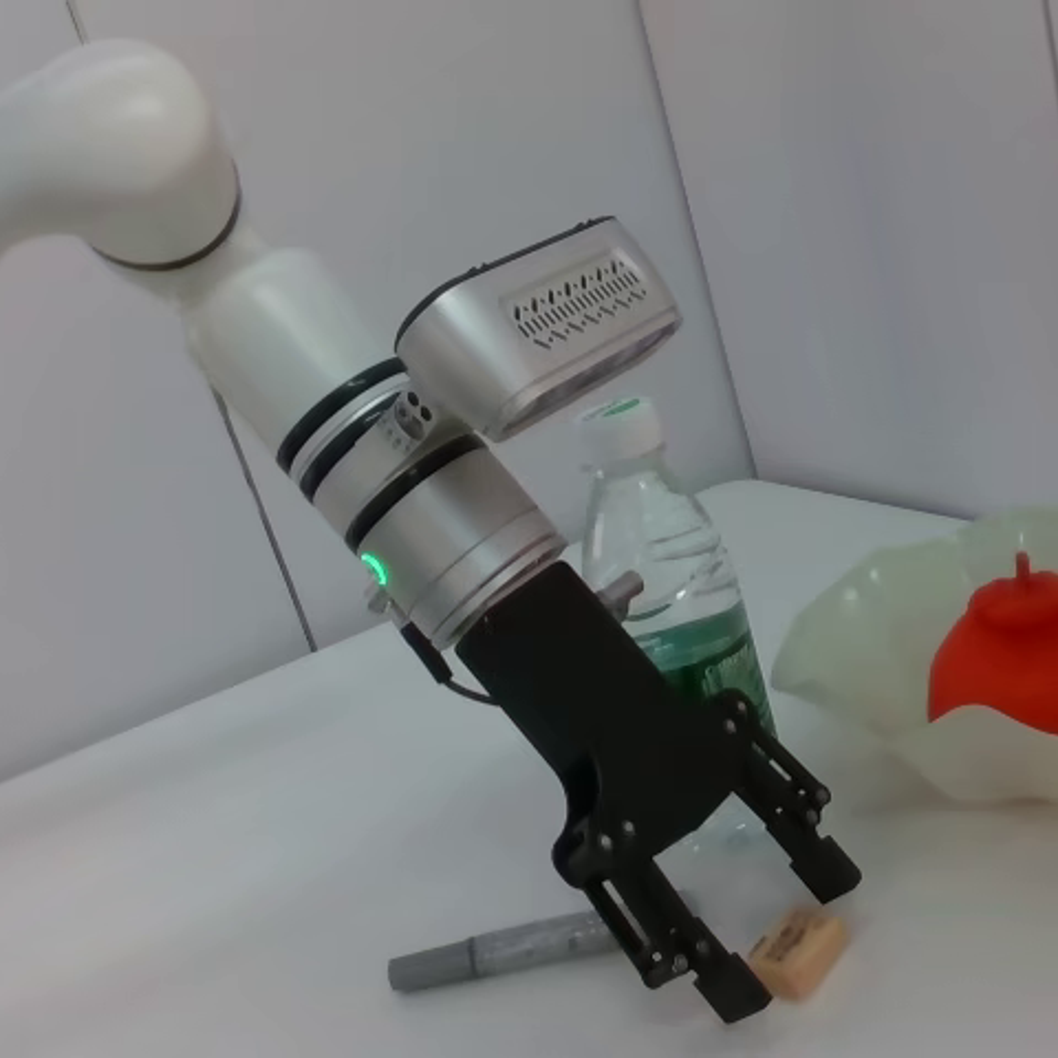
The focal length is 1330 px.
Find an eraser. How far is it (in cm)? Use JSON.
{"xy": [796, 955], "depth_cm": 43.3}
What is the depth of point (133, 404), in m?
0.849
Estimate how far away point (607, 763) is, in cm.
39.9
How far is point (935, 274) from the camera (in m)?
0.766
